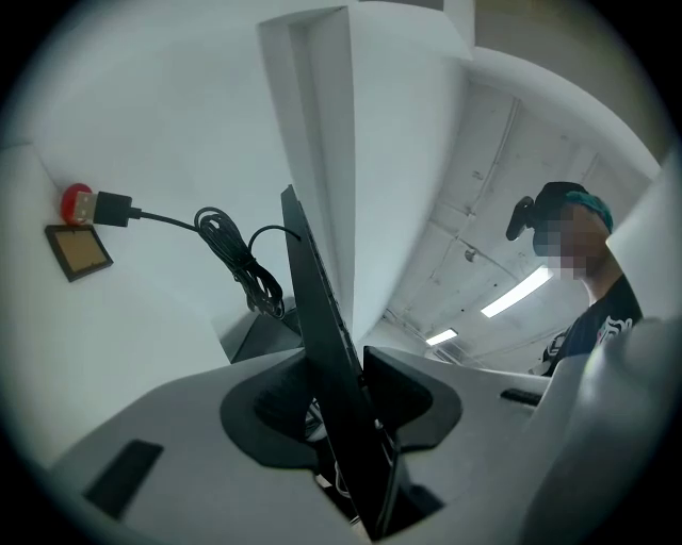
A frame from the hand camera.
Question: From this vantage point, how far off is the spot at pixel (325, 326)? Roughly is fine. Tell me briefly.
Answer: The spot at pixel (325, 326) sits about 11 cm away.

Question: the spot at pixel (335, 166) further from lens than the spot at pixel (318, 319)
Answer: yes

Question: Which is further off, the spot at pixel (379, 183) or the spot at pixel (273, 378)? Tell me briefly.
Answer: The spot at pixel (379, 183), I'd say.

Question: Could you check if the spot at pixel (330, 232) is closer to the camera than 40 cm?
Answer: no

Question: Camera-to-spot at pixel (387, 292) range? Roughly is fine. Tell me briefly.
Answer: About 108 cm.

